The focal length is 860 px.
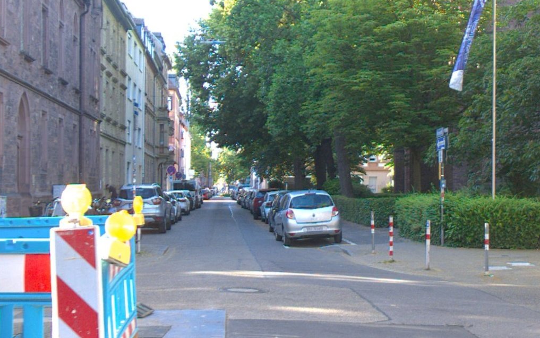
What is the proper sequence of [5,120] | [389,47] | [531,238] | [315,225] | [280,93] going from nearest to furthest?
1. [531,238]
2. [315,225]
3. [5,120]
4. [389,47]
5. [280,93]

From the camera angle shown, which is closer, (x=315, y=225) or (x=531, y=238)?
(x=531, y=238)

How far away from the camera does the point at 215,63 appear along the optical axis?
6131 cm

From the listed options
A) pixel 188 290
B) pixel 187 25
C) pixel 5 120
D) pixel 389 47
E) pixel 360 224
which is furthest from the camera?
pixel 187 25

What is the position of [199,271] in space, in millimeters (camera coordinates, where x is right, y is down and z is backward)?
(-1242, 1735, -15361)

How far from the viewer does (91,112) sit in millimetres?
41292

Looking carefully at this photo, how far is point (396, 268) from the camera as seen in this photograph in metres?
17.7

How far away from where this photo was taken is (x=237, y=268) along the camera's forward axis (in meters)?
16.0

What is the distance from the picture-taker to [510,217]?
2078cm

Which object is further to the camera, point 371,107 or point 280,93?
point 280,93

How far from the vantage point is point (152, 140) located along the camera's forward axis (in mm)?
78927

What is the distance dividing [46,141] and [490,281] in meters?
21.1

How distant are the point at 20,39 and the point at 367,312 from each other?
20787 millimetres

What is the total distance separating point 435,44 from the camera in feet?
106

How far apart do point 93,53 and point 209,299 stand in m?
32.7

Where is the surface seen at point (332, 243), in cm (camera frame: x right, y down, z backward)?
(175, 199, -2399)

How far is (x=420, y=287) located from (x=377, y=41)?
64.3ft

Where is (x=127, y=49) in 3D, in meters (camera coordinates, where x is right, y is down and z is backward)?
(-9.30, -7.46, -56.76)

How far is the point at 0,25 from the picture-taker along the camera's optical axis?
26.0m

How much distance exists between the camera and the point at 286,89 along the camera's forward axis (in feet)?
124

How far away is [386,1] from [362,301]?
2331cm

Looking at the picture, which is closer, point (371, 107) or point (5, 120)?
point (5, 120)

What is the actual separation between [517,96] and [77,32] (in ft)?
73.6
